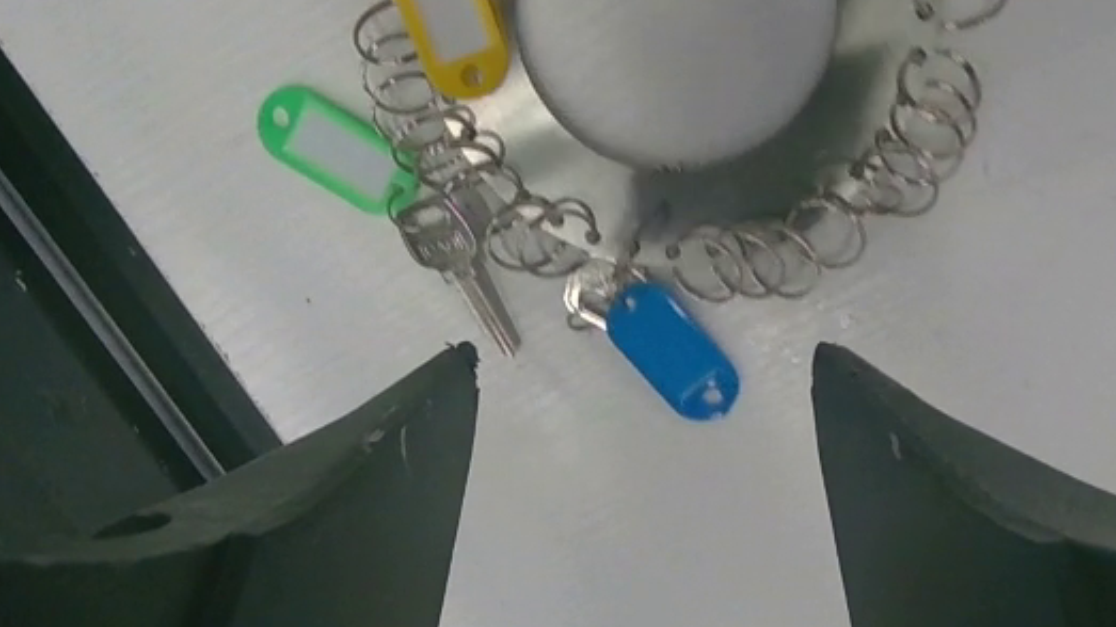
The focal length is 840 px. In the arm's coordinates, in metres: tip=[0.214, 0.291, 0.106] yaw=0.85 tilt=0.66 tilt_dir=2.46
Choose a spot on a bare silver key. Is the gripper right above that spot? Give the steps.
Bare silver key: pixel (468, 269)
Where the gripper would land: (659, 259)
Offset right in the image ≈ -0.056 m
Offset up in the image ≈ -0.003 m
Image right, in the arm's axes = (cos(yaw), sin(yaw)) = (cos(0.85), sin(0.85)) = (0.660, 0.751)
Image up, in the arm's axes = (-sin(yaw), cos(yaw)) = (-0.751, 0.660)
Move = offset right × image right + offset up × image up = -0.056 × (0.660, 0.751) + (-0.003) × (-0.751, 0.660) = (-0.035, -0.044) m
Goal = tip + move = (0.214, 0.291) + (-0.035, -0.044) = (0.179, 0.247) m
Length of the move = √((-0.035)² + (-0.044)²) = 0.056 m
Lined up (within 0.02 m)? 0.056 ≥ 0.02, so no
